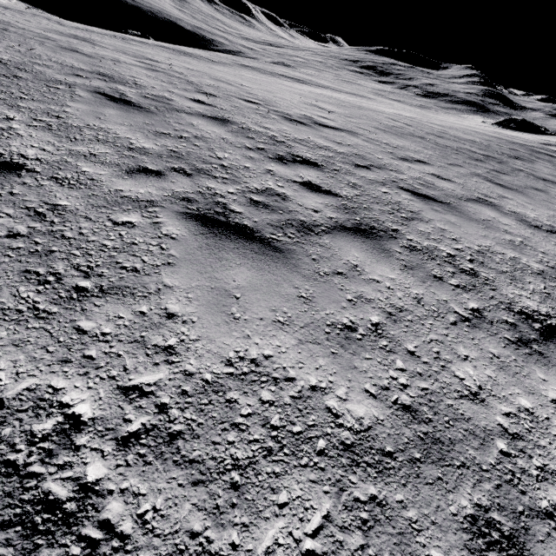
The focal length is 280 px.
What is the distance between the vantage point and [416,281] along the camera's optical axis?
2996 millimetres

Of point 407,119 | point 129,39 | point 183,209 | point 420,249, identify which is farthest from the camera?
point 129,39

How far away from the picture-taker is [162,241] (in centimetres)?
245

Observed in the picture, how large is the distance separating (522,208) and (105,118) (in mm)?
8363

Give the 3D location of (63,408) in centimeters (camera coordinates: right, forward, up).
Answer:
(-105, 136, -64)

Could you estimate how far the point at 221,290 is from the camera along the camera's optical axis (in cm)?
219

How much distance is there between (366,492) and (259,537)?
0.58 meters

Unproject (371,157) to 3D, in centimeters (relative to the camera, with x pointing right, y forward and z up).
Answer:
(214, 636, 275)

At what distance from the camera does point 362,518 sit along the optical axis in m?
1.33

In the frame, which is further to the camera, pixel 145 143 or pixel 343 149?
pixel 343 149

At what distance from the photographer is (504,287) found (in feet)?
11.0

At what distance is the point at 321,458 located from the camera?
148cm

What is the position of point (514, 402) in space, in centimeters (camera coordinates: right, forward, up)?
(178, 209, -94)

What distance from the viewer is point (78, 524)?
3.59 ft

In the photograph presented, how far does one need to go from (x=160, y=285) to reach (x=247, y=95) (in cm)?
824

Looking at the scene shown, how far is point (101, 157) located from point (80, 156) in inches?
8.0

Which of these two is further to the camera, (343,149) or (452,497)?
(343,149)

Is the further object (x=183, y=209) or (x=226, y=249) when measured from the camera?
(x=183, y=209)

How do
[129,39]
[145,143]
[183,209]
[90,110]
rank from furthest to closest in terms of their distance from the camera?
[129,39] > [90,110] > [145,143] > [183,209]

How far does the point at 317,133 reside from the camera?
6863 millimetres

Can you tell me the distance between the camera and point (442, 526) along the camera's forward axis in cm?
139

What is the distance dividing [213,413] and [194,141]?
13.9 feet

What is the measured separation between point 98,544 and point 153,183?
3024 mm
